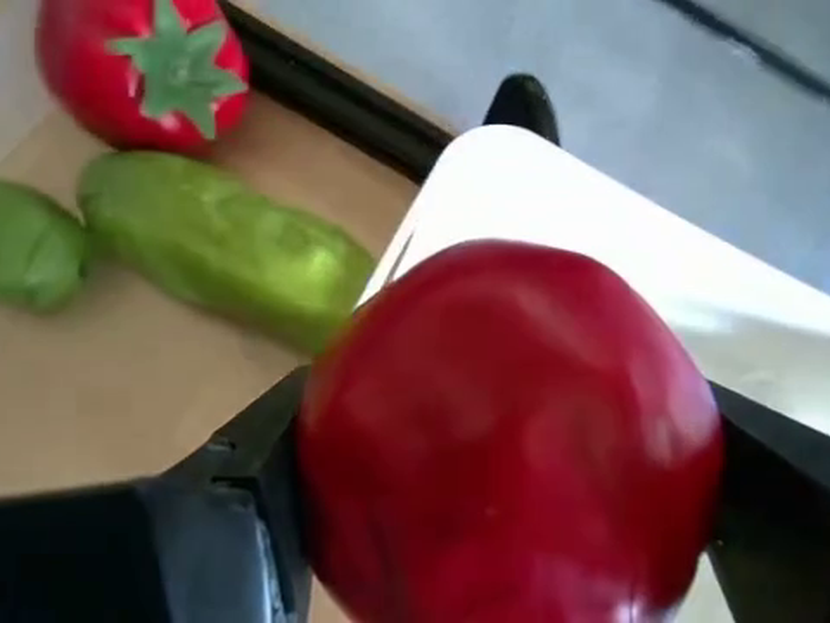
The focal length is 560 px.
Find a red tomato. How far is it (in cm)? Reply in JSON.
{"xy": [510, 456], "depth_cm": 6.8}
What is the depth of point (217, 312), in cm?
23.4
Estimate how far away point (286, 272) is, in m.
0.201
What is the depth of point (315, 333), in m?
0.211
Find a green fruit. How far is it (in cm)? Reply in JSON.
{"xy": [0, 241], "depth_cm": 19.0}
